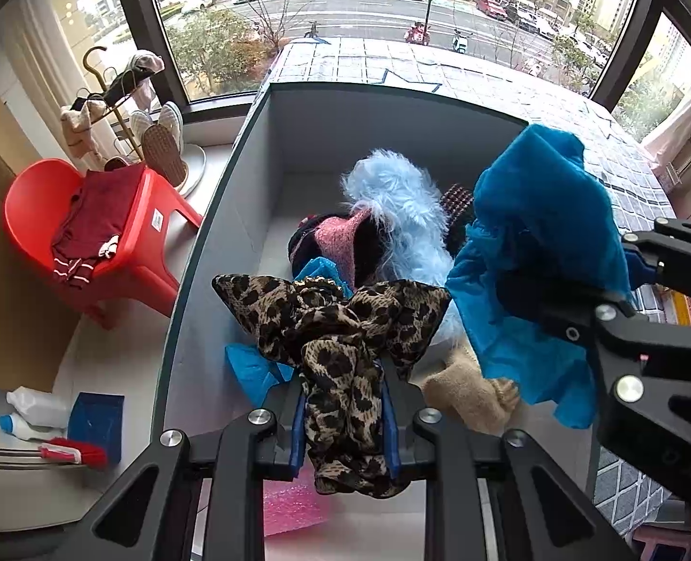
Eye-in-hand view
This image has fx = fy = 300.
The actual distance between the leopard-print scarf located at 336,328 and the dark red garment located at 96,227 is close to 77.1 centimetres.
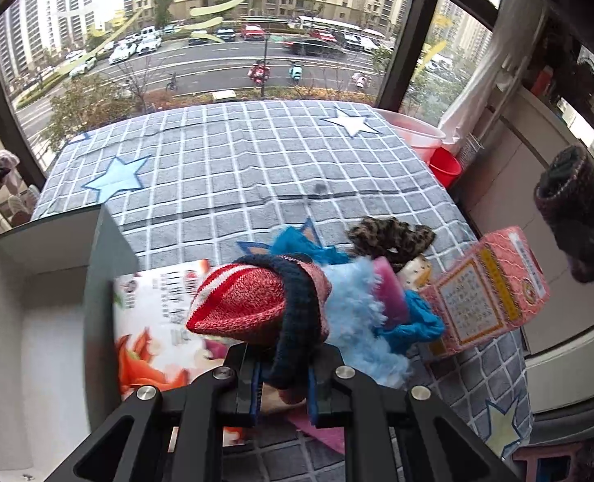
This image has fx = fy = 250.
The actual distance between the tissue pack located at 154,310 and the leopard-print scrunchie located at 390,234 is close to 22.5 centimetres.
